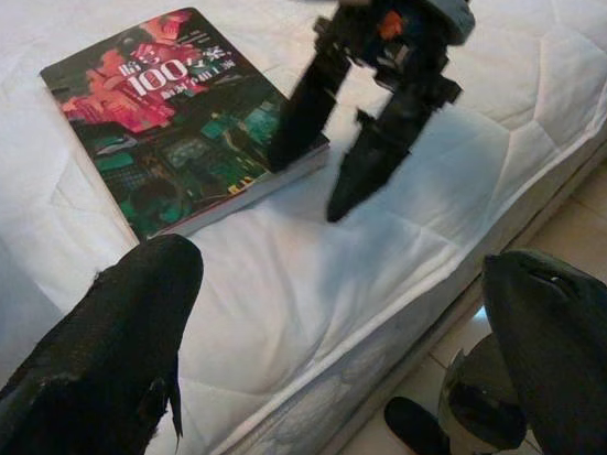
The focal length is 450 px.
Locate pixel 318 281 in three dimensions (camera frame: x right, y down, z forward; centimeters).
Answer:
(1.0, 3.6, 30.3)

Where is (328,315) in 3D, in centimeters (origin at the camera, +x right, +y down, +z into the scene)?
(1.7, 6.0, 30.5)

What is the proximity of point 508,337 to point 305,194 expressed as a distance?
238mm

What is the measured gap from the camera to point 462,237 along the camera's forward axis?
14.20 inches

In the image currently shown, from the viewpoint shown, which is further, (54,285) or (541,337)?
(54,285)

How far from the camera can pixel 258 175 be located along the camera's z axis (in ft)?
1.00

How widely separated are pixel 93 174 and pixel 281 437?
0.23 meters

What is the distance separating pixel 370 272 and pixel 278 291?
0.232 feet

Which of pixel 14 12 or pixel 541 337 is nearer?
pixel 541 337

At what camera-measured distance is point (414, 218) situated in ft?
1.11

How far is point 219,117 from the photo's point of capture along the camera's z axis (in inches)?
13.10

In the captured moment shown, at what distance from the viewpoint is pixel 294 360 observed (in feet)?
0.96

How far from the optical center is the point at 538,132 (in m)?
0.41

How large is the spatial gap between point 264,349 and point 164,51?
0.835 ft

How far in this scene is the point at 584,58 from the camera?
1.463 feet

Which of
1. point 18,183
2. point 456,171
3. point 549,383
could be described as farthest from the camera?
point 456,171

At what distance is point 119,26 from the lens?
1.369 ft

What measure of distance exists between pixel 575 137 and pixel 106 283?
0.49m

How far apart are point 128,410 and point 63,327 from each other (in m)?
0.01

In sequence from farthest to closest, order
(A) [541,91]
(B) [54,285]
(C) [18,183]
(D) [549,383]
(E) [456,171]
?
(A) [541,91], (E) [456,171], (C) [18,183], (B) [54,285], (D) [549,383]

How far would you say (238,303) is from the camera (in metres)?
0.28

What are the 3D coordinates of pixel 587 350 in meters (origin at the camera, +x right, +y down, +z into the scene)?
(0.043, 0.019, 0.069)

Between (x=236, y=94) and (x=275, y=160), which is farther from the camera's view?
(x=236, y=94)
